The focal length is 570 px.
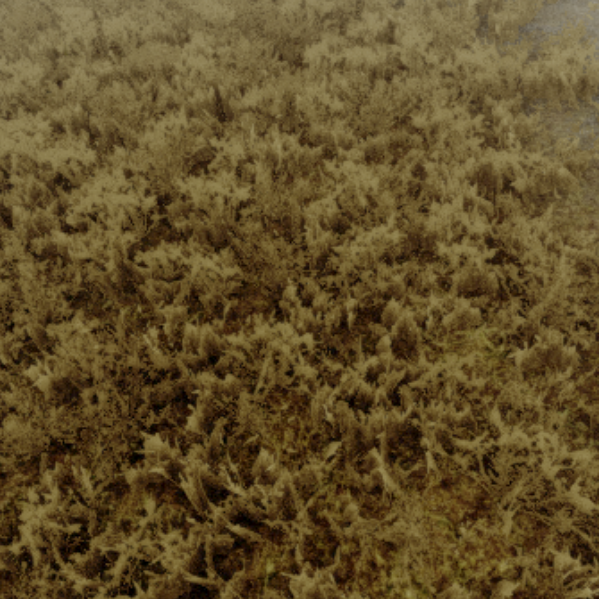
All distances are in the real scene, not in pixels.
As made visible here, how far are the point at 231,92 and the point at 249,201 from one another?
1624 millimetres

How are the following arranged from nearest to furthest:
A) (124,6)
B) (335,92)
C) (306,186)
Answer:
(306,186), (335,92), (124,6)

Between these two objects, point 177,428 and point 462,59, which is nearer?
point 177,428

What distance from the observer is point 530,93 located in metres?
5.59

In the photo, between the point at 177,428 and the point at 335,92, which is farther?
the point at 335,92

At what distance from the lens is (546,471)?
316 centimetres

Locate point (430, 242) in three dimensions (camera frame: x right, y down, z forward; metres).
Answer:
(1.00, -0.48, 4.51)

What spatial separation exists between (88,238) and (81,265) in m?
0.23

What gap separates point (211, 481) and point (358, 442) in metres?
0.93

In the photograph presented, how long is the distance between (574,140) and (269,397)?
11.4 ft

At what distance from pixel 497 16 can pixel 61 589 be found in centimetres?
659

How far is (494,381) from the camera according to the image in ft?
13.4

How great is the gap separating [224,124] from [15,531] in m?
3.97

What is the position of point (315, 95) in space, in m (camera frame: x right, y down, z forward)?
(0.16, -2.08, 5.53)

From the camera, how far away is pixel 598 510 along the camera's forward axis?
11.0 ft

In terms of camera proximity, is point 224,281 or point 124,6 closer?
point 224,281

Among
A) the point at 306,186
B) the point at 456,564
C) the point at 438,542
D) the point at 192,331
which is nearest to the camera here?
the point at 438,542

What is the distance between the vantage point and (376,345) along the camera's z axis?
4.12 meters

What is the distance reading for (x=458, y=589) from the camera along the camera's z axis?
317 cm

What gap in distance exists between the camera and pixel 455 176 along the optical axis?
4.75 m

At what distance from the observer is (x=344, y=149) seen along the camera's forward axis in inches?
219

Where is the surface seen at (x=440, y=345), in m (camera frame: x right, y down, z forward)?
(0.99, 0.28, 4.26)

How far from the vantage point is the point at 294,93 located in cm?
552
